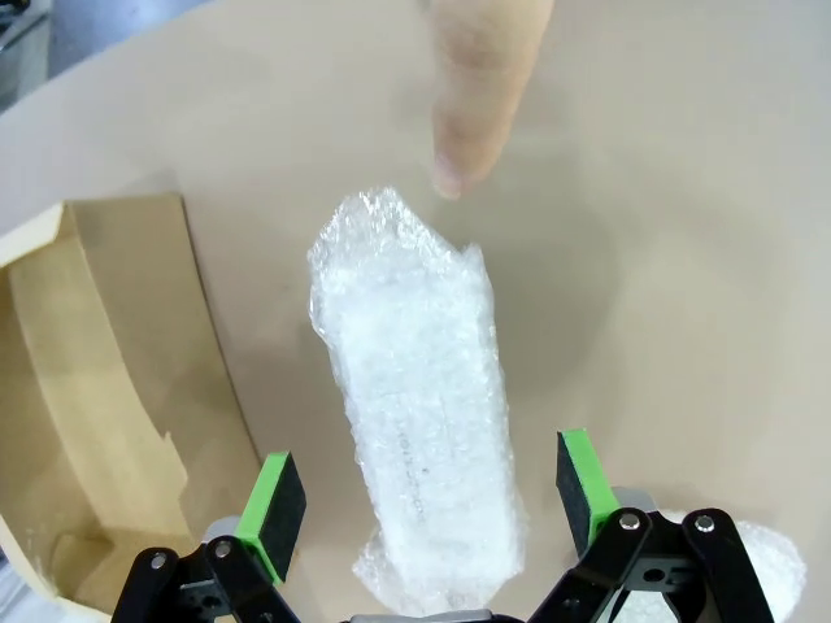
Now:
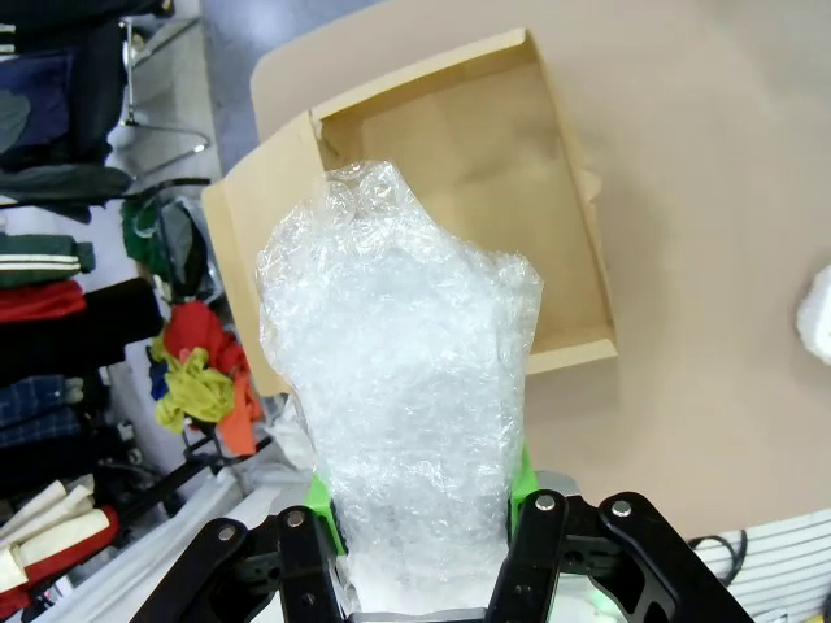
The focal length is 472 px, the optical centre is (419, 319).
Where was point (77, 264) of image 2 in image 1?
out of view
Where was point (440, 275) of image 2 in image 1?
moved
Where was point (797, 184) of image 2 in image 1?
[607, 400]
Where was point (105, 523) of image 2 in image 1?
out of view
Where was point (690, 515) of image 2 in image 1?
out of view
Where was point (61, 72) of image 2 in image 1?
out of view
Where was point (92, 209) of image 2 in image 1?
out of view
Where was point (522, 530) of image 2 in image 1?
on the gripper
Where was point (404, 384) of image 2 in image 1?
moved
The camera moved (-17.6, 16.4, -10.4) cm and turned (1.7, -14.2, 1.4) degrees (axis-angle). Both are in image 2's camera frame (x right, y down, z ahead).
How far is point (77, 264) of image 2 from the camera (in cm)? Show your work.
In image 1: out of view, so can't triangulate
Depth by eye: about 90.6 cm
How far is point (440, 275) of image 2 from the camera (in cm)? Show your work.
In image 1: it moved, so can't triangulate
Depth by eye: about 10.1 cm
